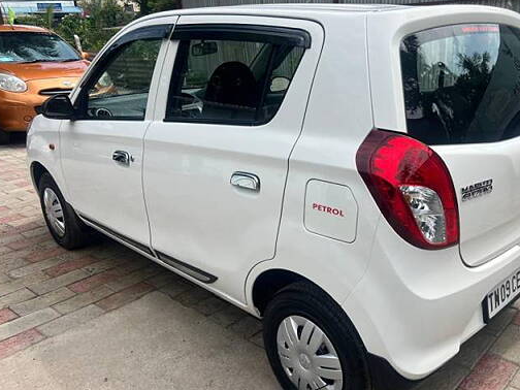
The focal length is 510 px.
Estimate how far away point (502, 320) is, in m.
2.959
